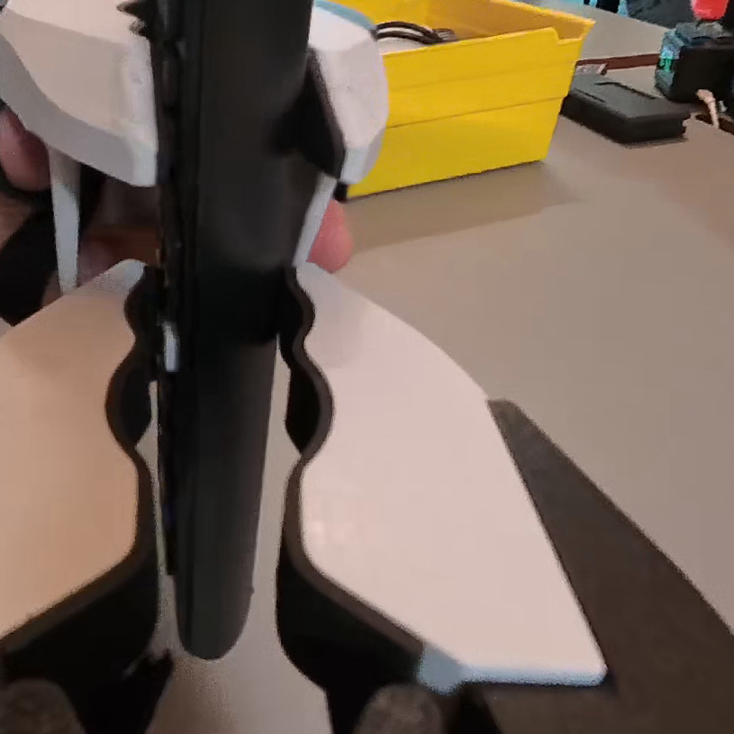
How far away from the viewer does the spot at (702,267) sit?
18.3 inches.

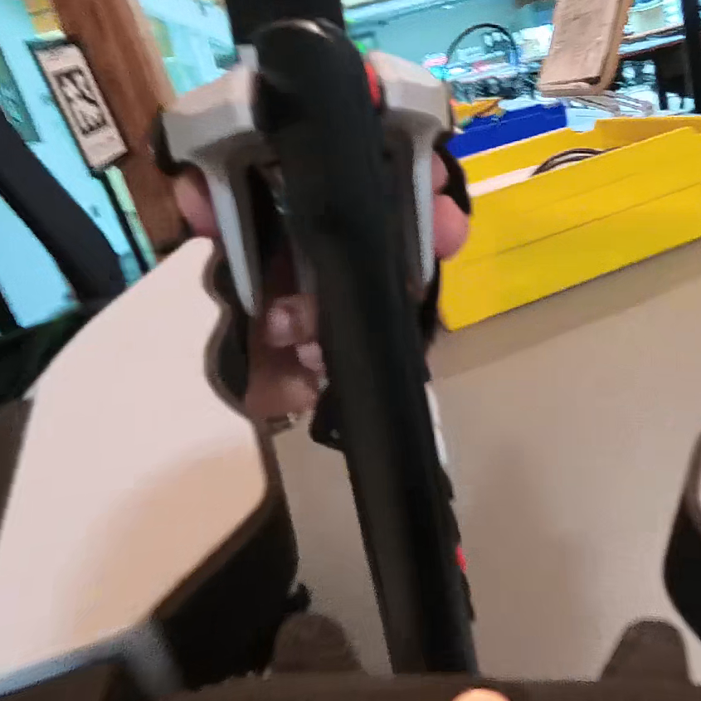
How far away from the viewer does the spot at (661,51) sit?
150.6 inches.

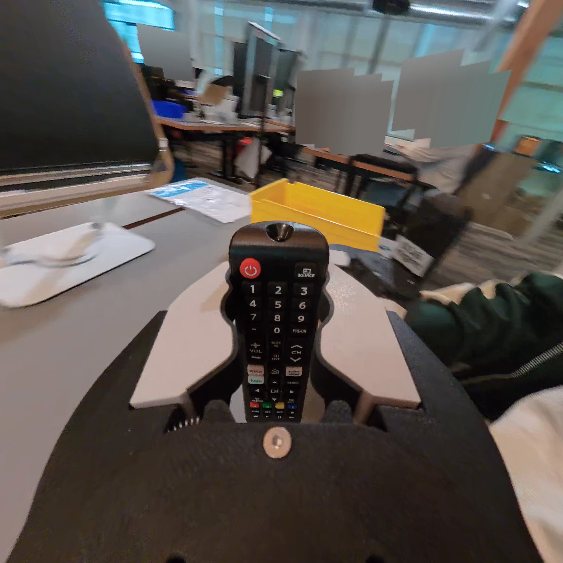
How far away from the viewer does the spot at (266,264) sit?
4.2 inches.

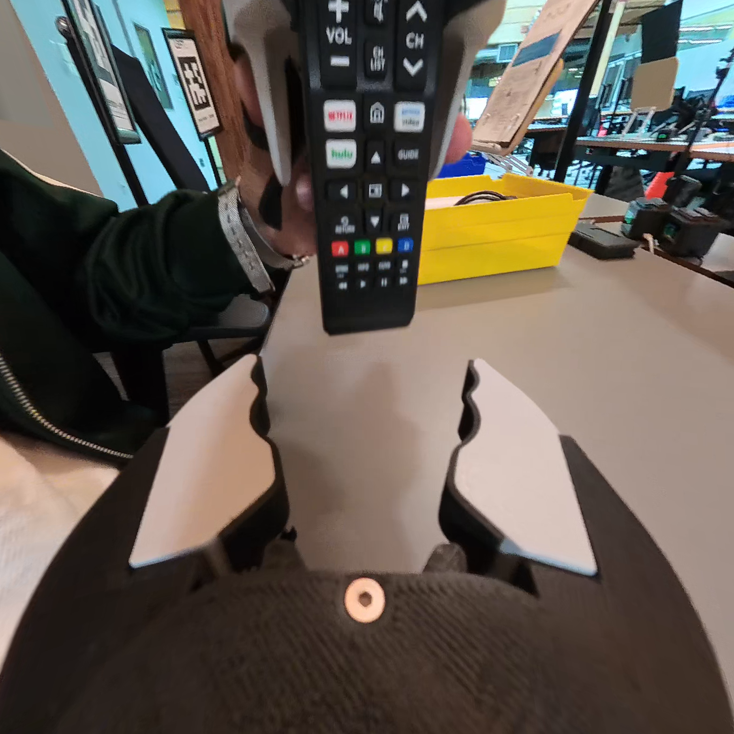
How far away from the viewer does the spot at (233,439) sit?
3.3 inches.

